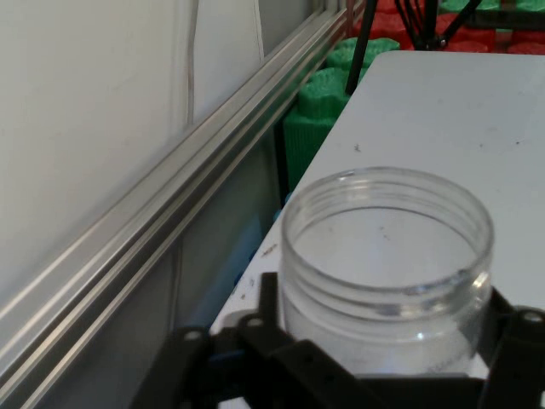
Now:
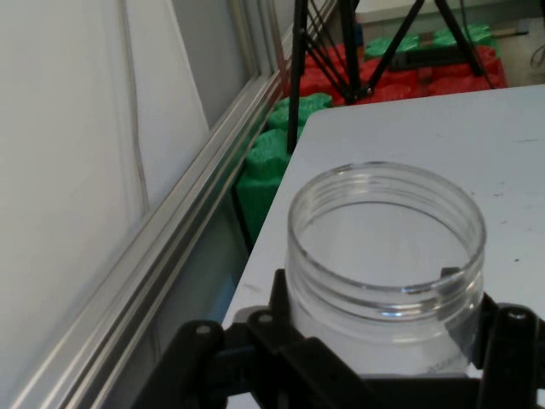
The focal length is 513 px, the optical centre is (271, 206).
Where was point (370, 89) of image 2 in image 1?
[443, 41]
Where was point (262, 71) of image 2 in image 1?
[328, 6]
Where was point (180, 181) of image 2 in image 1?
[228, 100]
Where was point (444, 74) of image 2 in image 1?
[527, 39]
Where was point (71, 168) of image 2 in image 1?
[121, 56]
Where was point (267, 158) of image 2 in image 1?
[322, 96]
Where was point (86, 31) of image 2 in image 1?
out of view
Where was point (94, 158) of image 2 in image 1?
[147, 53]
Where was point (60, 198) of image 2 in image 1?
[106, 86]
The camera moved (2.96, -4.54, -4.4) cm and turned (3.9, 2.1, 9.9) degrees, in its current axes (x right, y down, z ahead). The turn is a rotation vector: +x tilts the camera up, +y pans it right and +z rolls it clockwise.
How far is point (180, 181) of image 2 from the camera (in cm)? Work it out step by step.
In image 1: (228, 100)
Lens distortion: small
With the camera's turn undone = (228, 100) rotated by (-3.9, -2.1, -9.9) degrees = (195, 146)
Shift in y = 146 - 181 = -35 px
Pixels from centre = 146 - 206 = -60 px
Depth = (focal length × move down - pixels from centre × move ahead) / shift = (513 × (-4.54) - (-60) × (-4.4)) / (-35) = (-2329.02 - 264) / (-35) = -2593.02 / (-35) = 74.1 cm
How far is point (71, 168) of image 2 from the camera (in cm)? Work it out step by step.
In image 1: (121, 56)
Lens distortion: small
With the camera's turn undone = (121, 56) rotated by (-3.9, -2.1, -9.9) degrees = (82, 121)
Shift in y = 121 - 168 = -47 px
Pixels from centre = 121 - 206 = -85 px
Depth = (focal length × move down - pixels from centre × move ahead) / shift = (513 × (-4.54) - (-85) × (-4.4)) / (-47) = (-2329.02 - 374) / (-47) = -2703.02 / (-47) = 57.5 cm
